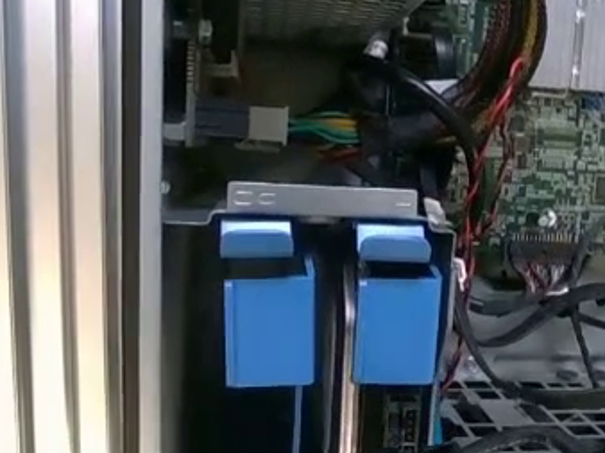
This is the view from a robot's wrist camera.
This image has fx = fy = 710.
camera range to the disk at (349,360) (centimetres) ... 17
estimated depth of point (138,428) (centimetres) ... 15
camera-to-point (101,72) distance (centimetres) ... 30
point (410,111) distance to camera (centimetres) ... 25
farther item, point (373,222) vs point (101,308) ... point (101,308)
